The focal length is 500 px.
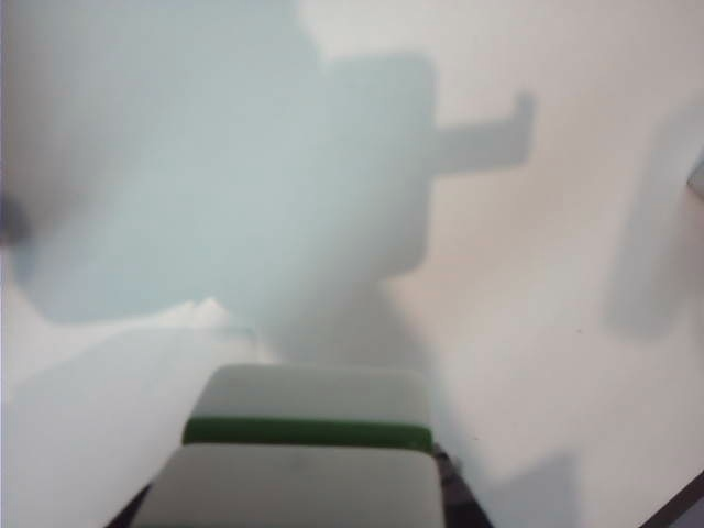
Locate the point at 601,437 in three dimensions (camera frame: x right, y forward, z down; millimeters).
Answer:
(104, 218, 75)

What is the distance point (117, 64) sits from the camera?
0.126 m

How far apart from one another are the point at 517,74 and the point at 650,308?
0.109 m

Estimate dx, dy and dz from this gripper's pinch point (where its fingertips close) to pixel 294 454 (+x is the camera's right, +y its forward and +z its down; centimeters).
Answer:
(-0.1, -1.6, -0.8)

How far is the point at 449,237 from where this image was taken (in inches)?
6.48

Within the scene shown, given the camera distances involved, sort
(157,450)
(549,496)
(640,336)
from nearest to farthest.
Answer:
1. (157,450)
2. (640,336)
3. (549,496)

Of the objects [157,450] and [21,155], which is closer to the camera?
[21,155]

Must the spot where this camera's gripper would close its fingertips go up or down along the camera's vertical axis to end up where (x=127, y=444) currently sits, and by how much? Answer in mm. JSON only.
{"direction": "down", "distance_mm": 22}

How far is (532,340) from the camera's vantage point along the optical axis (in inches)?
7.45

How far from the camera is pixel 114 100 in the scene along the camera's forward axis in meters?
0.129

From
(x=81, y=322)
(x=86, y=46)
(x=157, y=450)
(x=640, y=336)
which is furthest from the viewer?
(x=640, y=336)

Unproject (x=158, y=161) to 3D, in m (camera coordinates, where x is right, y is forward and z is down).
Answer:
(-0.055, 0.137, -0.028)

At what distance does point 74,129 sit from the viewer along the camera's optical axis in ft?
0.425

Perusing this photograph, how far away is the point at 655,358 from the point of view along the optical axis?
206 mm

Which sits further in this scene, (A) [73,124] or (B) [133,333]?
(B) [133,333]

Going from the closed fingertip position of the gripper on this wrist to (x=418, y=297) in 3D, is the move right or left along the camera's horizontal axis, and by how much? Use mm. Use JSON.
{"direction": "right", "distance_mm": 29}

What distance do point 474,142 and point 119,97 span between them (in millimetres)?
100

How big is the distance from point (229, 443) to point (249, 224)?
0.077 meters

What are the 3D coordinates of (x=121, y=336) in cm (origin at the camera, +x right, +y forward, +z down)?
(-7.3, 15.4, 2.2)

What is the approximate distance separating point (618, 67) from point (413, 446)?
0.135m

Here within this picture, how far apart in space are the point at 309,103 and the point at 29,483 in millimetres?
154

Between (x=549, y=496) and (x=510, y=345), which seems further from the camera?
(x=549, y=496)

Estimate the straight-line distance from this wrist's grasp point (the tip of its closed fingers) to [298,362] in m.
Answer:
0.077

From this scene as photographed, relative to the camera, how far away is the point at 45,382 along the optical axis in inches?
6.06

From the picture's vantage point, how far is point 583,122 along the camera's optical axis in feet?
0.523

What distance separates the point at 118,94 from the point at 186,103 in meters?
0.017

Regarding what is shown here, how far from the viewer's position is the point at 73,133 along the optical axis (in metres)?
0.130
